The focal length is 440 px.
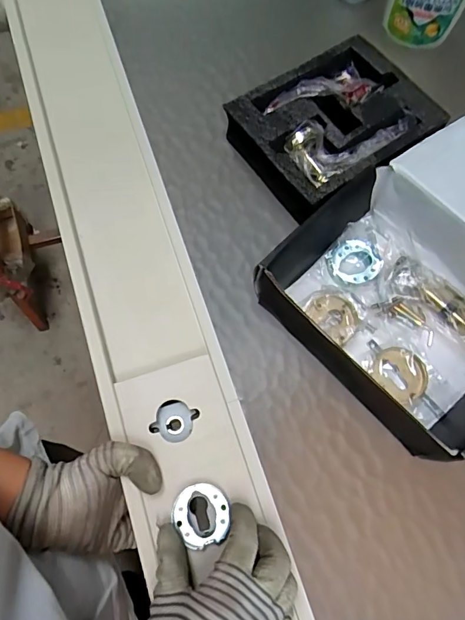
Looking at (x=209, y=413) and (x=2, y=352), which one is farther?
(x=2, y=352)

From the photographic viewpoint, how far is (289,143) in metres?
0.454

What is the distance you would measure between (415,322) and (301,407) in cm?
13.9

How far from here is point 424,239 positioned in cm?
44.3

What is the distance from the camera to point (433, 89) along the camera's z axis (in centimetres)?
59.0

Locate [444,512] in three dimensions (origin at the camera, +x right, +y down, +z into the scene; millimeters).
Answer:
(189, 181, 389)

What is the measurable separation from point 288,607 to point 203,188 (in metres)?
0.405

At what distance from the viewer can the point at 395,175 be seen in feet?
1.377

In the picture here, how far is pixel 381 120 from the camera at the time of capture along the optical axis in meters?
0.461

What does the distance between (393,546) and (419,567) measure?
27mm

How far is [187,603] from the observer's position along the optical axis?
0.296 metres

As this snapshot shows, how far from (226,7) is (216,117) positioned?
0.300 metres

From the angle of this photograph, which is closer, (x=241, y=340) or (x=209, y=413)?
(x=209, y=413)

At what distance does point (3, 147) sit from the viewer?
156.7 centimetres

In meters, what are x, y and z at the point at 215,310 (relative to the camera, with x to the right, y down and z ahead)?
(-0.018, 0.001, 0.447)

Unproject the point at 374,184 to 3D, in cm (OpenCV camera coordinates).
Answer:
(14.2, -12.6, 43.5)

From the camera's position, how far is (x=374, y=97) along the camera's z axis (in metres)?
0.475

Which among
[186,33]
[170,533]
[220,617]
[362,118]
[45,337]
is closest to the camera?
[220,617]

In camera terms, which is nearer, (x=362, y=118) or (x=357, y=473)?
(x=357, y=473)

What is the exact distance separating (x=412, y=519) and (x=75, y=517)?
0.943 feet

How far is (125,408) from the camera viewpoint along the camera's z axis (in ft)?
1.291

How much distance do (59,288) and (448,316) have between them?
4.126ft

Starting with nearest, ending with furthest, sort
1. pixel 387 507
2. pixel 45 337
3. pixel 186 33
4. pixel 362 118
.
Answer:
pixel 387 507, pixel 362 118, pixel 186 33, pixel 45 337
